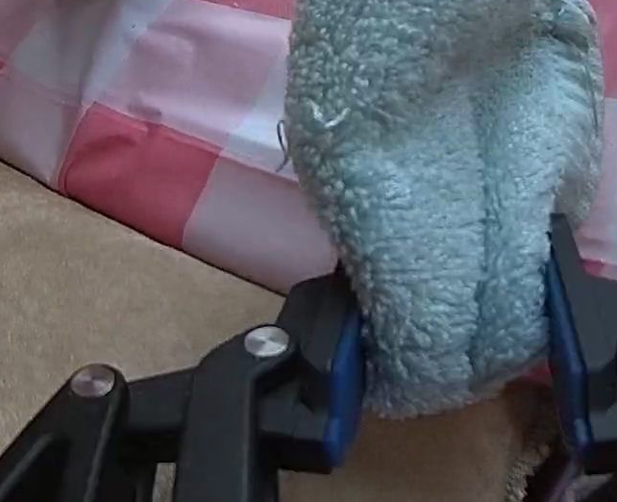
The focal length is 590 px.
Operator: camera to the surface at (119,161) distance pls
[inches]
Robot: 7.2
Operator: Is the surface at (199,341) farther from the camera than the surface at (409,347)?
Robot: yes
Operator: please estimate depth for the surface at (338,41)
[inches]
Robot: 3.9
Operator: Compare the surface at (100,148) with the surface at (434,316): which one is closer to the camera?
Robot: surface at (434,316)
